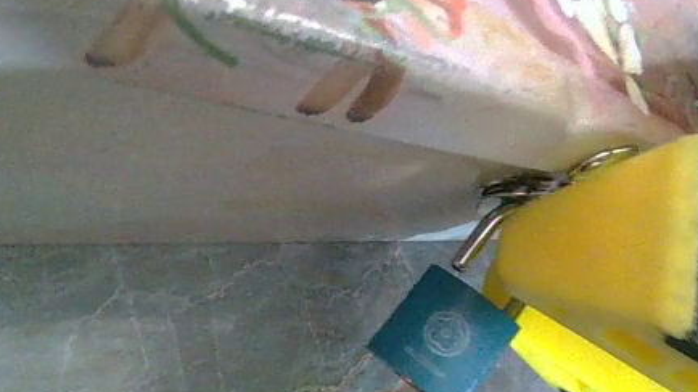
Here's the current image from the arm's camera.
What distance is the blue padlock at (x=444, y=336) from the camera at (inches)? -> Approximately 5.2 in.
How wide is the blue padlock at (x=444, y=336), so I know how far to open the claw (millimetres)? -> Approximately 23 mm.
